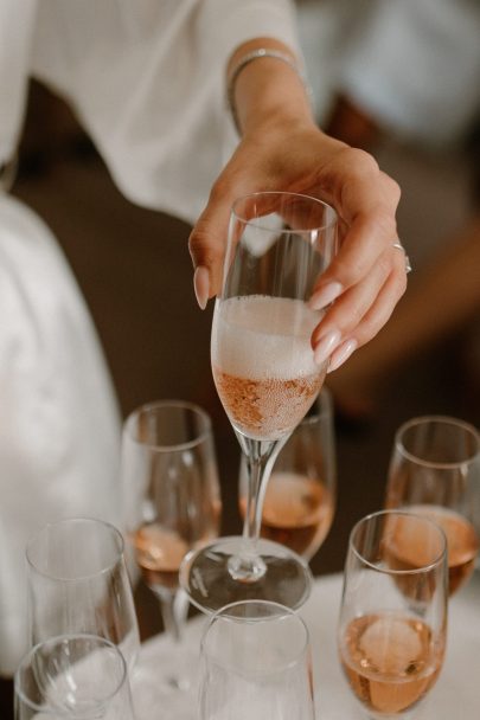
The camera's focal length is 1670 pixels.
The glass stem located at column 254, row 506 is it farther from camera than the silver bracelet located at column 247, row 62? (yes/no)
No.
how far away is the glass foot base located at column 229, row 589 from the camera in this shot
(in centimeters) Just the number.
89.4
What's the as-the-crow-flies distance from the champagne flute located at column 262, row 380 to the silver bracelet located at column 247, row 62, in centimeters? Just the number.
33.4
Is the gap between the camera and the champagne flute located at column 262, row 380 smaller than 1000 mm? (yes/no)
Yes.
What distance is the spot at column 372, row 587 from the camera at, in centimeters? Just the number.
86.2
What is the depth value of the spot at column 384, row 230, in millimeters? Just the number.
847
